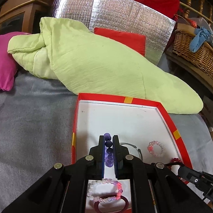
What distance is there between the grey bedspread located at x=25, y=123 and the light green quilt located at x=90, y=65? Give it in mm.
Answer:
Around 207 millimetres.
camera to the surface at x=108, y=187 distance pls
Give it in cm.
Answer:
Around 12.7 centimetres.
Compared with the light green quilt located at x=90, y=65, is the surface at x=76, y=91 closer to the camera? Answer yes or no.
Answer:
No.
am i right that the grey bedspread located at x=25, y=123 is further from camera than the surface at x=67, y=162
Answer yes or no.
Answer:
Yes.
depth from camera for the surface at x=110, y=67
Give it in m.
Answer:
Around 0.232 metres.
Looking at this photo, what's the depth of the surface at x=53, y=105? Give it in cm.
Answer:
Around 23.7 centimetres.
